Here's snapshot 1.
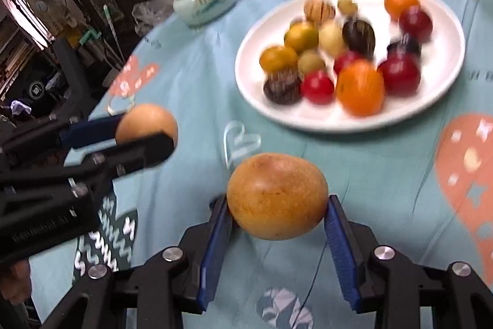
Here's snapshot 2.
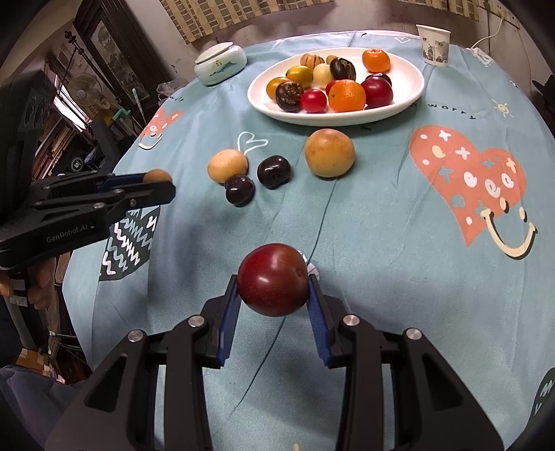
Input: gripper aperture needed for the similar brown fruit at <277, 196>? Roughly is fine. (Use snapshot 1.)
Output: That'd be about 4 centimetres.
